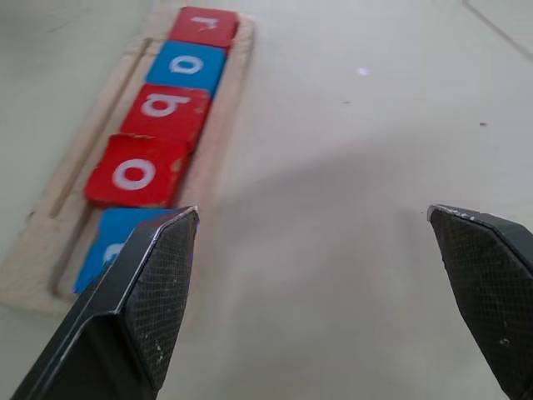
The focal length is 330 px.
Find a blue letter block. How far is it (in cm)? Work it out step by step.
Position in the image: (189, 66)
Endpoints: (156, 59), (221, 74)
Apparent size = √((221 − 156)² + (74 − 59)²) = 67 px
True size ≈ 3.3 cm
Depth = focal length × true size ÷ apparent size = 330 × 3.3 ÷ 67 = 16.3 cm
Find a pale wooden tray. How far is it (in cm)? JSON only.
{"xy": [43, 262], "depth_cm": 11.5}
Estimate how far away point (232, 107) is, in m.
0.162
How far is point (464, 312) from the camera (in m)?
0.084
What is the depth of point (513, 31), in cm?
20.3
